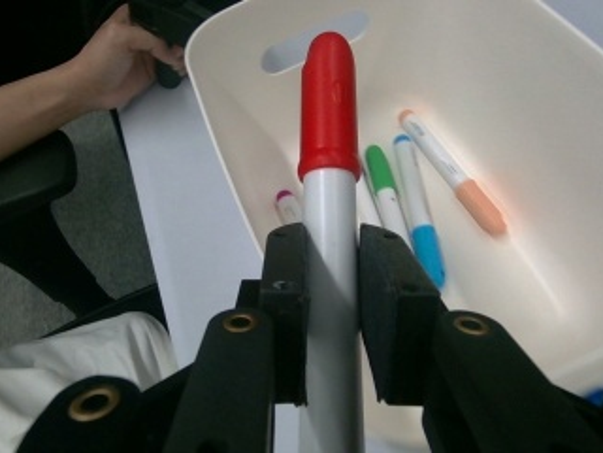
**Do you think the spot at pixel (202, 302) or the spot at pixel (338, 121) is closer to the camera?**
spot at pixel (338, 121)

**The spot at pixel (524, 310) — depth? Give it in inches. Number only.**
11.1

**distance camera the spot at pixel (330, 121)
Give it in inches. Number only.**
4.7

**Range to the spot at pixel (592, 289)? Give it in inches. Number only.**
10.2

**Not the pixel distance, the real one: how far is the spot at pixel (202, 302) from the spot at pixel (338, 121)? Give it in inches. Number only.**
9.6

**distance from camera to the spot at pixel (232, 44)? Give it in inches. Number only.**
10.5

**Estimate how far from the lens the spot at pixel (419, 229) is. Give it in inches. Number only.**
11.9

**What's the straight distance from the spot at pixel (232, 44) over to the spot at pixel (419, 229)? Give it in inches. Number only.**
7.2

